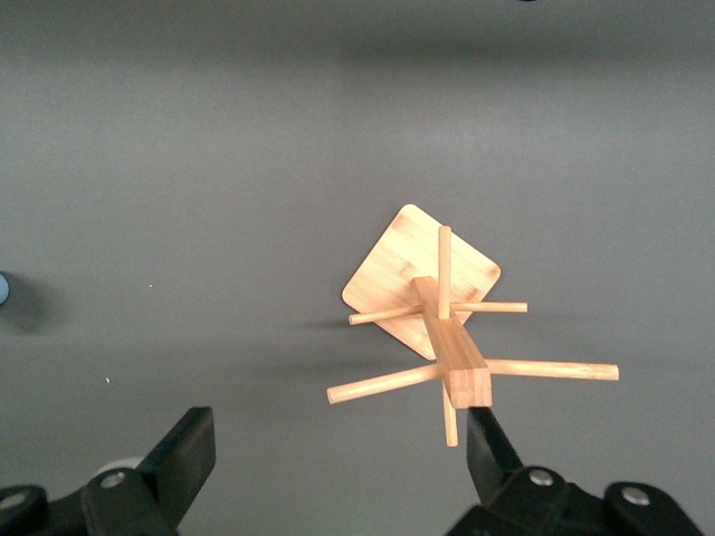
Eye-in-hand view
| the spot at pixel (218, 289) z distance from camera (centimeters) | 61.1 |
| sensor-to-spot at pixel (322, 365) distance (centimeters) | 61.9 |
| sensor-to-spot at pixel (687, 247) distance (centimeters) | 57.4 |
